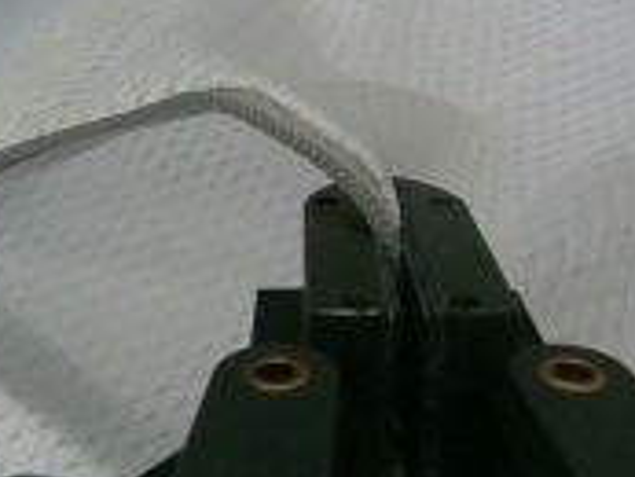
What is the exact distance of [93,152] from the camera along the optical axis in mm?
224

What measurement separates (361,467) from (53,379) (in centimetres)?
12.0

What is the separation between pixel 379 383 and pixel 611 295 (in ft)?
0.405

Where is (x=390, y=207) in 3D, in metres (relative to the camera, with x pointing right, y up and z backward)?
(0.010, 0.004, -0.105)

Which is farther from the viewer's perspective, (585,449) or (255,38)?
(255,38)

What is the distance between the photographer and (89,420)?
0.583 ft

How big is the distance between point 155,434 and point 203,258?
47mm

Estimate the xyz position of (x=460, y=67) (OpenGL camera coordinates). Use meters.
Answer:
(0.043, 0.052, -0.240)

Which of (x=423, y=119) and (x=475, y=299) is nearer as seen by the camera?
(x=475, y=299)

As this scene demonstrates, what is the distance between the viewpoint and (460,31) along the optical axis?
0.251 m

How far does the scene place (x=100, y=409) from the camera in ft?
0.587

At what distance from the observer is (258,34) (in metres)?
0.252

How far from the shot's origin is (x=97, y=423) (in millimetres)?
177

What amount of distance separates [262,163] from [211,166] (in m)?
0.014

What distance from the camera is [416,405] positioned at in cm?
8.5

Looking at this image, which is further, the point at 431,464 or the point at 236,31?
the point at 236,31

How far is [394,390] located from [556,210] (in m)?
0.132

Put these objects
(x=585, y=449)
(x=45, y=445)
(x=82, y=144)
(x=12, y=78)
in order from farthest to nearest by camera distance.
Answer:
(x=12, y=78) > (x=82, y=144) > (x=45, y=445) > (x=585, y=449)

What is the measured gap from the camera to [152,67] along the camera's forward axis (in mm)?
243

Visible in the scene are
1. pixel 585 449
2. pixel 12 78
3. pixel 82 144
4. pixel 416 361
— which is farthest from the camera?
pixel 12 78

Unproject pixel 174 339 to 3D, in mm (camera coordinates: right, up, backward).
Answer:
(-34, -24, -189)

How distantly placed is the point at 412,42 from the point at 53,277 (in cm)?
12.9

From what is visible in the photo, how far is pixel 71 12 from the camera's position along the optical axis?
265 millimetres
